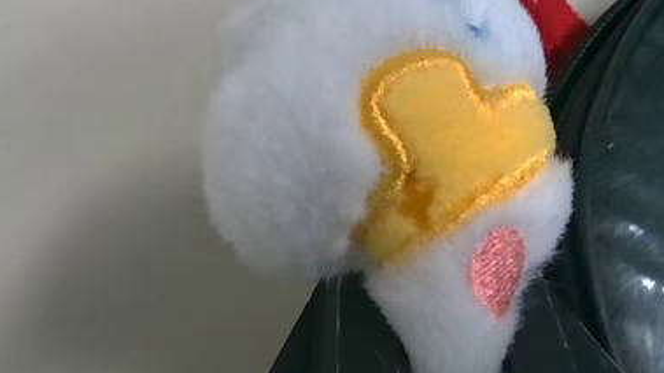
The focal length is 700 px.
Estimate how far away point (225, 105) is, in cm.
7.4
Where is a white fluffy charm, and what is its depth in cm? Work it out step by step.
Location: (382, 135)
Edge pixels: (203, 166), (540, 271)
Span in the image = √((540 - 203)² + (271 - 166)²) = 353 px
Actual span ≈ 3.8 cm
Depth = focal length × actual span / span in the image = 700 × 3.8 / 353 = 7.5 cm
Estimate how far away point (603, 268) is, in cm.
11.3
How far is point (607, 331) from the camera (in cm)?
10.4
